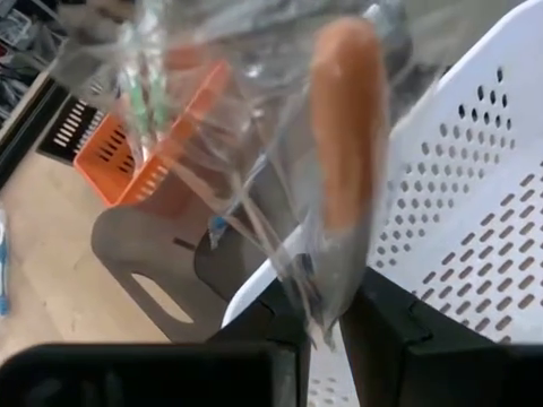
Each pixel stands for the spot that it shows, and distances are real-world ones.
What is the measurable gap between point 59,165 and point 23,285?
168 mm

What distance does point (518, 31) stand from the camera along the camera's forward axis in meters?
0.133

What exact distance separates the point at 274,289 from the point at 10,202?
0.596m

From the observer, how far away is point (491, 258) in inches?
7.03

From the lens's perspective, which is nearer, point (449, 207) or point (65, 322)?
point (449, 207)

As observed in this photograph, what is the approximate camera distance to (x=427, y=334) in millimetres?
59

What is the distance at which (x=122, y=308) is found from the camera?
316 millimetres

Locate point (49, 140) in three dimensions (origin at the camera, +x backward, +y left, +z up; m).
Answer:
(-0.430, 0.256, 0.072)

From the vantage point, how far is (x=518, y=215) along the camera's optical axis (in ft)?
0.590

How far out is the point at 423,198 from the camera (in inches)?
6.69

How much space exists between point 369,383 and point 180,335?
212mm

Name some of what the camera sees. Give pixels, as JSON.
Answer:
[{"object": "orange-red handle", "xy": [347, 126]}]

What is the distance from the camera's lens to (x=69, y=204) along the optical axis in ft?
1.458

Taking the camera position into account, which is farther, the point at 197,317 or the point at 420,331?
the point at 197,317

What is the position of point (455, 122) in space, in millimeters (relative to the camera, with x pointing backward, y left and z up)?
(-151, -78, 34)

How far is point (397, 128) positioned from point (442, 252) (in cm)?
8.7

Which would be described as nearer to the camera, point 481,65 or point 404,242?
point 481,65

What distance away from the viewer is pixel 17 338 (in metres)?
0.382
